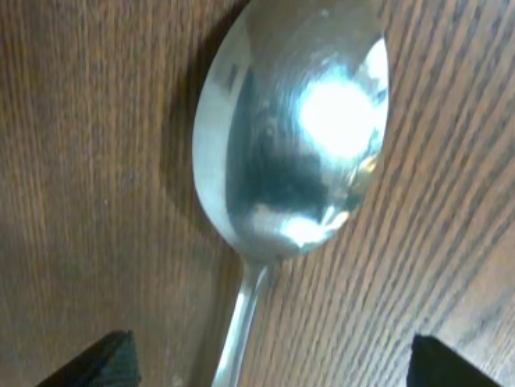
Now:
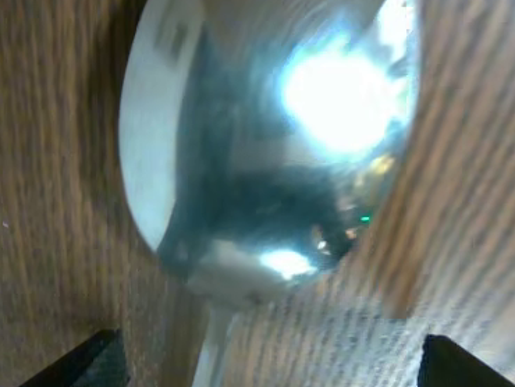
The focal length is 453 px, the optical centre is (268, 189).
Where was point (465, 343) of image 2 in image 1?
[441, 312]
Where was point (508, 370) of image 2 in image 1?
[477, 339]
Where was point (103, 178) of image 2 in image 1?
[175, 171]
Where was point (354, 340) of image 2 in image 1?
[352, 303]
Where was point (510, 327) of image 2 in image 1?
[476, 299]
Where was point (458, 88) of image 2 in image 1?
[423, 114]
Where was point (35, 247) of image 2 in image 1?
[124, 219]
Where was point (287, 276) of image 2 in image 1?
[300, 244]
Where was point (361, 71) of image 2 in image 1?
[351, 102]
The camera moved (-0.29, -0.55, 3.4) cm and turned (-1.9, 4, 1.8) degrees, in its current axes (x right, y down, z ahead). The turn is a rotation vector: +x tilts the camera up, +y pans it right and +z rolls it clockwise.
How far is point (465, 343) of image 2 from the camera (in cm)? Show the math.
Same point in image 1: (441, 312)
Lens distortion: small
With the camera's turn undone = (441, 312) rotated by (1.9, -4, -1.8) degrees = (408, 288)
Shift in x = 408 - 465 = -57 px
Pixels from centre = 408 - 268 = 140 px
Depth = (focal length * move right - pixels from centre * move ahead) / shift = (453 * (-0.29) - 140 * 3.4) / (-57) = (-131.37 - 476) / (-57) = -607.37 / (-57) = 10.7 cm
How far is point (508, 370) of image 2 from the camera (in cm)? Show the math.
Same point in image 1: (477, 339)
Lens distortion: small
With the camera's turn undone = (477, 339) rotated by (1.9, -4, -1.8) degrees = (442, 313)
Shift in x = 442 - 508 = -66 px
Pixels from centre = 442 - 268 = 174 px
Depth = (focal length * move right - pixels from centre * move ahead) / shift = (453 * (-0.29) - 174 * 3.4) / (-66) = (-131.37 - 591.6) / (-66) = -722.97 / (-66) = 11.0 cm
